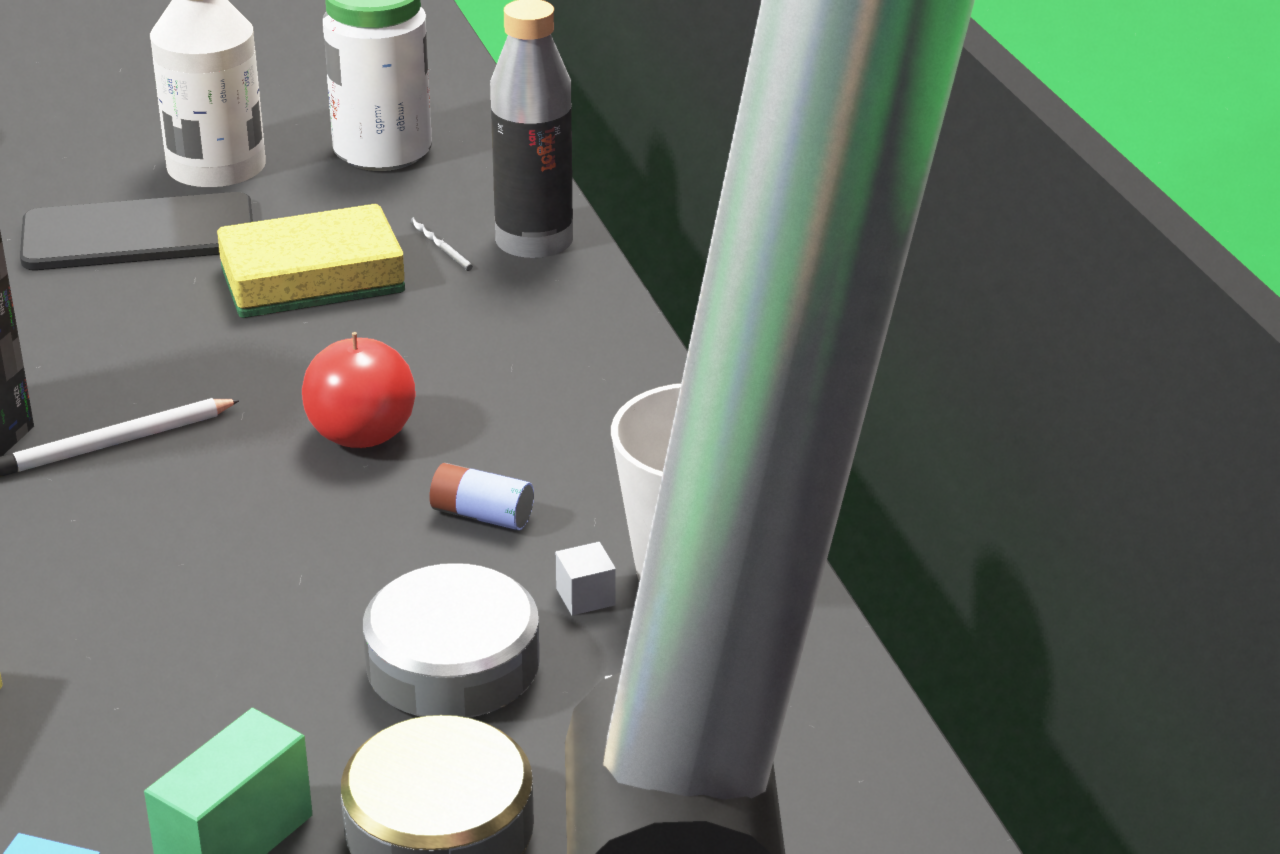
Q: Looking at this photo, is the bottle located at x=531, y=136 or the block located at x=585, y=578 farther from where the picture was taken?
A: bottle
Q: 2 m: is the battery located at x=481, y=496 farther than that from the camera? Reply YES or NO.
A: NO
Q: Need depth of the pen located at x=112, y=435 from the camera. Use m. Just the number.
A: 1.28
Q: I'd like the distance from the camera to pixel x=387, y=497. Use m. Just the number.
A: 1.25
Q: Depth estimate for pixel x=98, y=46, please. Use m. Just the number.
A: 1.72
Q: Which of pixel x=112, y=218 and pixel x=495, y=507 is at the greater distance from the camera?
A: pixel x=112, y=218
